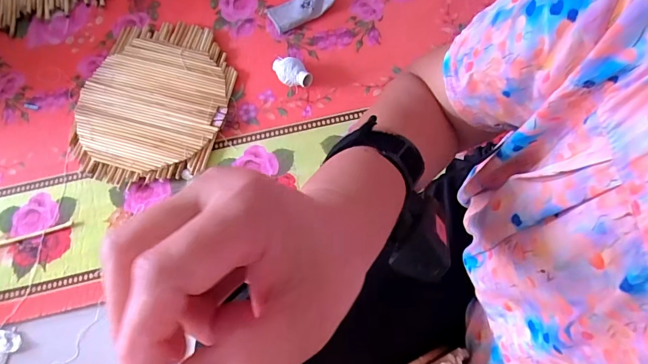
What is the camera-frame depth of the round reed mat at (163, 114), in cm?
90.7
